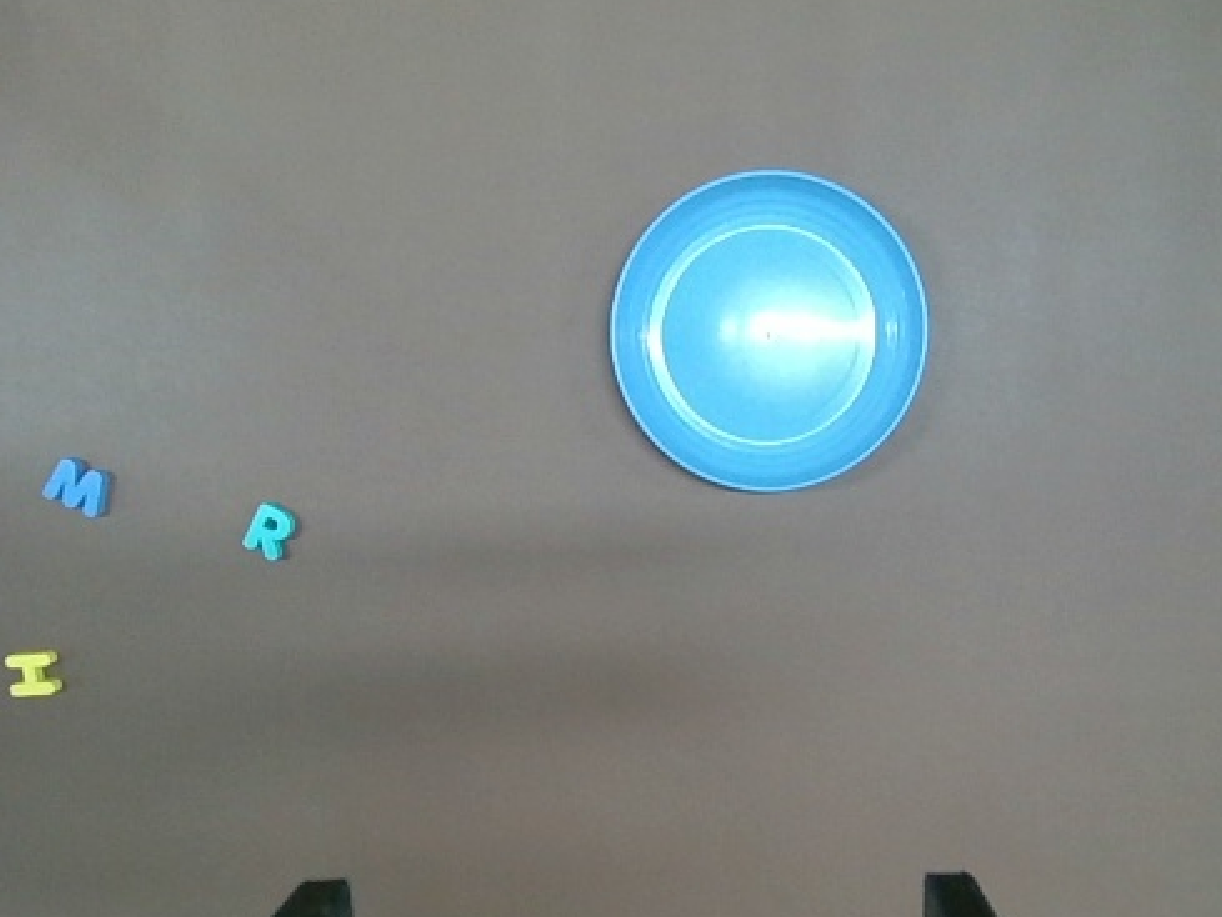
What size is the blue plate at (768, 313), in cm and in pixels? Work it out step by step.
Physical size ~ 19.8 cm
Edges: (768, 171), (768, 490)
Apparent size = 490 - 171 = 319 px
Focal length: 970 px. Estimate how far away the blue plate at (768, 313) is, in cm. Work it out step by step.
Depth = focal length * physical size / apparent size = 970 * 19.8 / 319 = 60.2 cm
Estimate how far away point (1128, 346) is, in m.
0.62
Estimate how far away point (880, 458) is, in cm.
63.4
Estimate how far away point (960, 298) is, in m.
0.62
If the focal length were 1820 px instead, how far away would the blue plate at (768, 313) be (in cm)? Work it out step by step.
Depth = focal length * physical size / apparent size = 1820 * 19.8 / 319 = 113.0 cm
